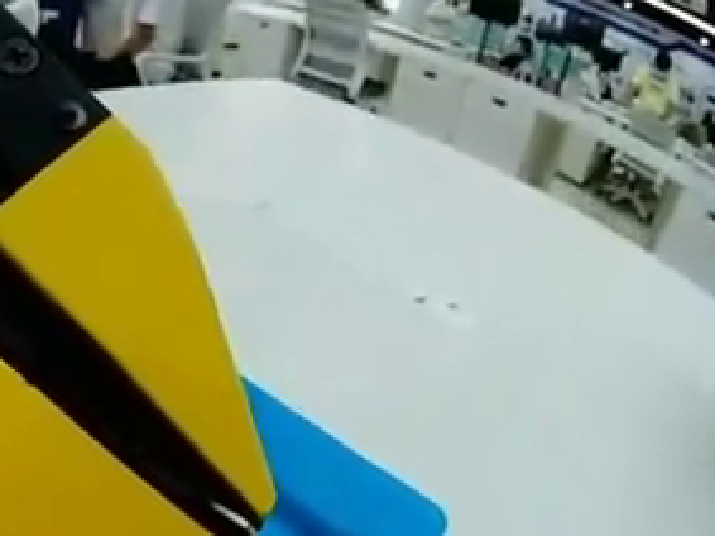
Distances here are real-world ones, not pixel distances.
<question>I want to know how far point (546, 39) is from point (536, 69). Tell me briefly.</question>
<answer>Best guess: 0.41m.</answer>
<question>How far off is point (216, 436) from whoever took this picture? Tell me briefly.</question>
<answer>Estimated at 0.05m.</answer>
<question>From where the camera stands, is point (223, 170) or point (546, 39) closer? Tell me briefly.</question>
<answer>Point (223, 170) is nearer.</answer>
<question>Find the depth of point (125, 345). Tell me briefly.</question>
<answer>Somewhere near 0.05m.</answer>
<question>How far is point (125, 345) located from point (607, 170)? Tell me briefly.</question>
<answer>Best guess: 4.60m.</answer>
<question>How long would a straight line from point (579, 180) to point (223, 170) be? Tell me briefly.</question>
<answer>I'd say 3.98m.</answer>
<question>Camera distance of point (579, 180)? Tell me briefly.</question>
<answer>Looks like 4.03m.</answer>
